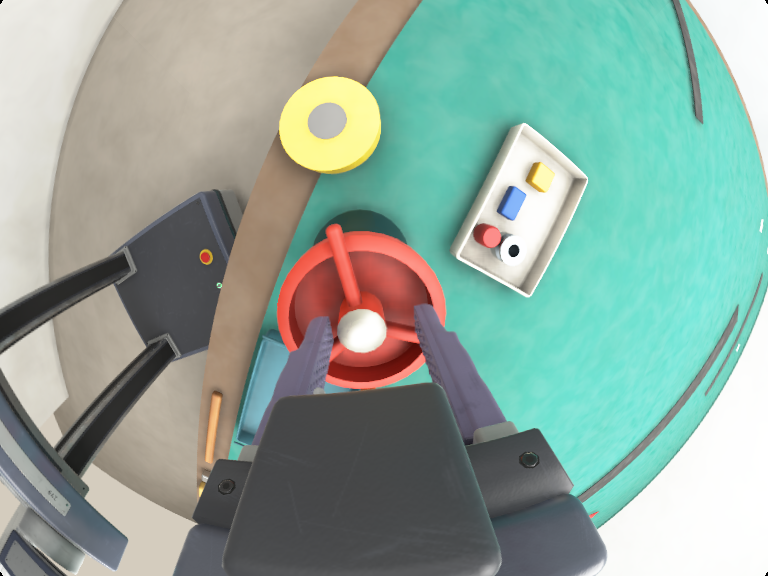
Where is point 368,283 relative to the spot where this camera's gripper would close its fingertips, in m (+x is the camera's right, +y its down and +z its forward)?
(-0.003, -0.024, 0.013)

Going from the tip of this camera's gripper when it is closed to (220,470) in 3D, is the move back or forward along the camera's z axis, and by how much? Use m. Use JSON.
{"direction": "back", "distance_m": 0.115}

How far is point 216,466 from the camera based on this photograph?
0.053 meters

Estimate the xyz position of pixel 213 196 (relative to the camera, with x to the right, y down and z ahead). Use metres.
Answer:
(-0.528, -0.283, 0.753)

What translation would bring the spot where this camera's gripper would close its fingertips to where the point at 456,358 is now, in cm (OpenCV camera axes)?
(3.5, 0.6, -6.0)

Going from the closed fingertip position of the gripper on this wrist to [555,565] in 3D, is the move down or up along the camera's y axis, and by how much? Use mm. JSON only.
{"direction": "down", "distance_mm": 24}

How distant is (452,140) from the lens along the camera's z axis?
29.1 centimetres

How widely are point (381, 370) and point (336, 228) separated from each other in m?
0.103

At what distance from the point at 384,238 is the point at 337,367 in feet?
0.314

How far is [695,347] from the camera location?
1.619 ft

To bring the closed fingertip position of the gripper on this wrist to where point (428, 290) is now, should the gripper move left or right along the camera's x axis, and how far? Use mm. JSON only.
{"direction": "right", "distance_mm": 32}

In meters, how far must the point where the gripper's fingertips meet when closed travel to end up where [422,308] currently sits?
0.031

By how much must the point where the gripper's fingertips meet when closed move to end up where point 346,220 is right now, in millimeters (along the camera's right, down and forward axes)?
(-32, -91, 124)

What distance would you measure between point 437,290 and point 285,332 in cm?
9.5

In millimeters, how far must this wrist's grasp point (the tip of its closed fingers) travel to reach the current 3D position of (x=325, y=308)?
36

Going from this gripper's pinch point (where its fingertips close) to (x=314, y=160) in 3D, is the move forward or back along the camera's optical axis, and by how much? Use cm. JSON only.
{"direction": "forward", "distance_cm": 9.4}

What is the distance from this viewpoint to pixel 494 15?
23.2 cm

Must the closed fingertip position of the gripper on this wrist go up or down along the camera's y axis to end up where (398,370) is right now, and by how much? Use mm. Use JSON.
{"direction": "down", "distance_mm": 34}

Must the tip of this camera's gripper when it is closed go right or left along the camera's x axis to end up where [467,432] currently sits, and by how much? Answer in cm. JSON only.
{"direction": "right", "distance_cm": 3.0}

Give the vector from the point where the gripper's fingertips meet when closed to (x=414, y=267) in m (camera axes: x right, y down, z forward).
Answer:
(0.024, -0.032, -0.007)
